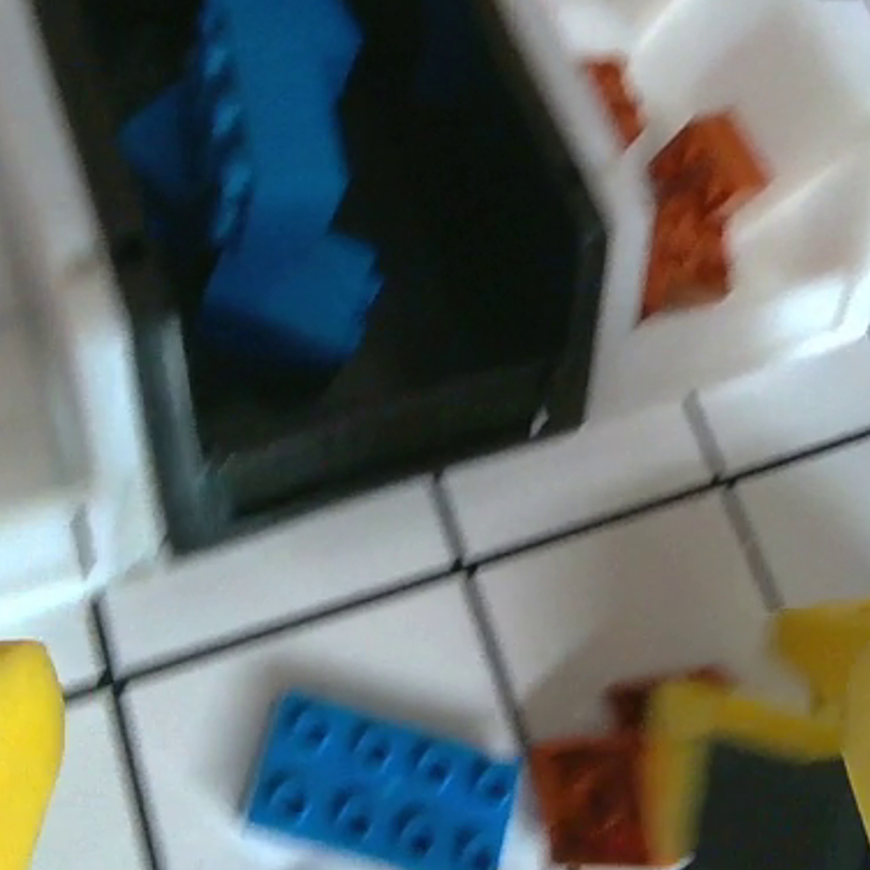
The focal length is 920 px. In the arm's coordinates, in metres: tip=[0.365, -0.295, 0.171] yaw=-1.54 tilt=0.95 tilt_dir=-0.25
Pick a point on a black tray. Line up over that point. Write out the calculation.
Black tray: pixel (468, 197)
Going straight down, the gripper lands at: (218, 740)
Gap right in the image ≈ 0.053 m
Gap up in the image ≈ 0.149 m
Image right, in the arm's axes = (cos(yaw), sin(yaw)) = (cos(-1.54), sin(-1.54)) = (0.031, -1.000)
Image up, in the arm's axes = (-sin(yaw), cos(yaw)) = (1.000, 0.031)
Move = gap right × image right + gap up × image up = 0.053 × (0.031, -1.000) + 0.149 × (1.000, 0.031) = (0.151, -0.048) m
Goal = tip + move = (0.365, -0.295) + (0.151, -0.048) = (0.516, -0.343) m
Length of the move = √(0.151² + (-0.048)²) = 0.158 m
Lined up already (within 0.02 m)? 0.158 ≥ 0.02, so no
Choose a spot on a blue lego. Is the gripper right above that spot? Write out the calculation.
Blue lego: pixel (355, 783)
Going straight down, the gripper lands at: (218, 740)
Gap right in the image ≈ 0.030 m
Gap up in the image ≈ -0.010 m
Image right, in the arm's axes = (cos(yaw), sin(yaw)) = (cos(-1.54), sin(-1.54)) = (0.031, -1.000)
Image up, in the arm's axes = (-sin(yaw), cos(yaw)) = (1.000, 0.031)
Move = gap right × image right + gap up × image up = 0.030 × (0.031, -1.000) + (-0.010) × (1.000, 0.031) = (-0.009, -0.030) m
Goal = tip + move = (0.365, -0.295) + (-0.009, -0.030) = (0.356, -0.325) m
Length of the move = √((-0.009)² + (-0.030)²) = 0.031 m
Lined up (within 0.02 m)? 0.031 ≥ 0.02, so no
